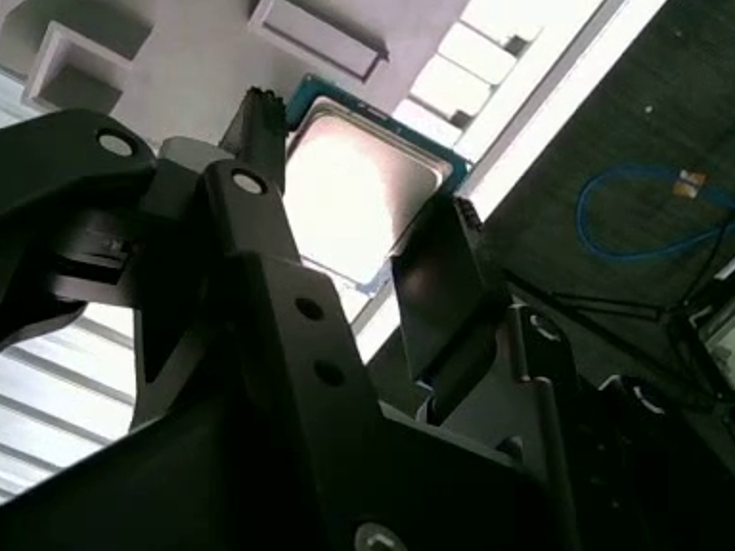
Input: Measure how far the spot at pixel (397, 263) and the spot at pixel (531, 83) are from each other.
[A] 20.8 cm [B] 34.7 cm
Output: [A] 20.8 cm
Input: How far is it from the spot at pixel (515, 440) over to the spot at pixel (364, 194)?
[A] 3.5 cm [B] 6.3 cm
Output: [B] 6.3 cm
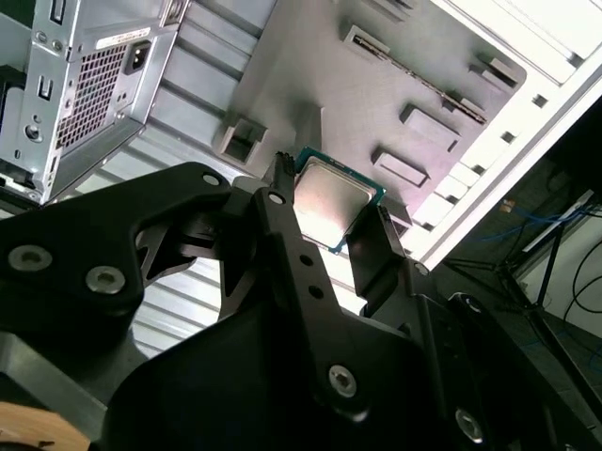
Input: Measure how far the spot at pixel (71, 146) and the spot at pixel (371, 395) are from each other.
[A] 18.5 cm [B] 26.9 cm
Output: [B] 26.9 cm
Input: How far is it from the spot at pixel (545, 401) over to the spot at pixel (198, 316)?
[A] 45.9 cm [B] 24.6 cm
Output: [A] 45.9 cm
